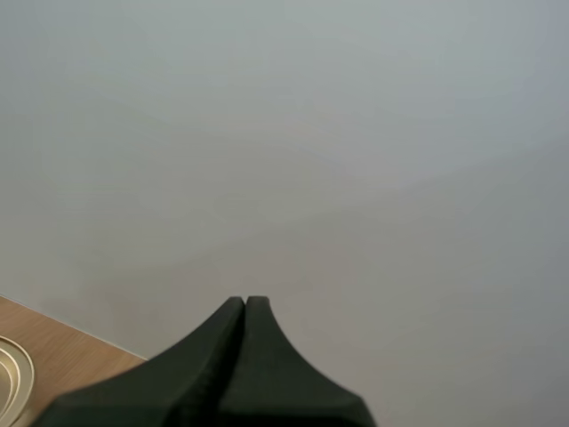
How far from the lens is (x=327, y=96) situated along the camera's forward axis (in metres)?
0.32

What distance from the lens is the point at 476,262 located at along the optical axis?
0.34 metres

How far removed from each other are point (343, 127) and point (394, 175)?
0.07 metres

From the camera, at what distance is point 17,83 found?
15.17 inches

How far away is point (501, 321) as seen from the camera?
0.35m

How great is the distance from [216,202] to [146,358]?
0.26 m

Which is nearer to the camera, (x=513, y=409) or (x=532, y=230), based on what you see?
(x=532, y=230)

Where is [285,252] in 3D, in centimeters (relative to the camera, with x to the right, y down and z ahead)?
(-0.1, 3.8, 37.5)

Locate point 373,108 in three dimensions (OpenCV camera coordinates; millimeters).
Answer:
(80, -100, 316)

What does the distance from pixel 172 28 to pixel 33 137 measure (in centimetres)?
22.1

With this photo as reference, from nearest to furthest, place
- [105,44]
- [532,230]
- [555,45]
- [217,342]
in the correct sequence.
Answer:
1. [217,342]
2. [555,45]
3. [532,230]
4. [105,44]

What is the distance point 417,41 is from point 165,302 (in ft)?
1.29

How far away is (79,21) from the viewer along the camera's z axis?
34.7 cm

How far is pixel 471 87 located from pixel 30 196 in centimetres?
50.8

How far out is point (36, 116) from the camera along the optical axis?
0.39 metres

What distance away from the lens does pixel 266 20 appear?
0.31 metres

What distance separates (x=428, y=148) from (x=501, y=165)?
0.217 ft

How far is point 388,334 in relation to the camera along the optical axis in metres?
0.38

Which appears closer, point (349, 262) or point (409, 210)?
point (409, 210)

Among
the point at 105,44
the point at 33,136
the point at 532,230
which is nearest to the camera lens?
the point at 532,230

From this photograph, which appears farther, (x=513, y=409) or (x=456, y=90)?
(x=513, y=409)

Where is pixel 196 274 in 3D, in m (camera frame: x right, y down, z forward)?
(-0.106, 0.068, 0.408)

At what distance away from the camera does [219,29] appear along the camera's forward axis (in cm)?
32.2
